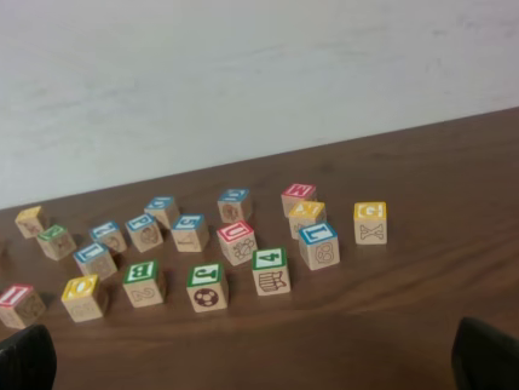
If I tell you to grab whichever is farther right in the image, which do you take, the wooden cube @ [17, 307] or the block @ [206, 286]?
A) the wooden cube
B) the block
B)

Tracing a straight line with your finger from the wooden cube @ [17, 307] toward the block @ [206, 286], do you move left or right?
A) left
B) right
B)

